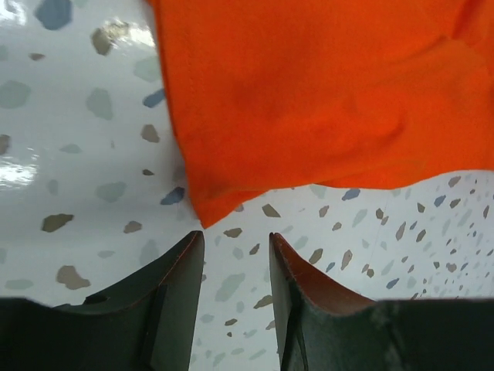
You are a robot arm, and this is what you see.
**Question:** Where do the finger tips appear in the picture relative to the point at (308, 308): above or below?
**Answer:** above

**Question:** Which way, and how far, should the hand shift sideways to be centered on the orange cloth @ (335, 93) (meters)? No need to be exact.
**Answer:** right: 0.06 meters

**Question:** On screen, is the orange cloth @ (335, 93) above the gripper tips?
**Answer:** yes

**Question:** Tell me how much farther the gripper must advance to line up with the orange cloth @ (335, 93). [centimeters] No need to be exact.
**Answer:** 9 centimeters

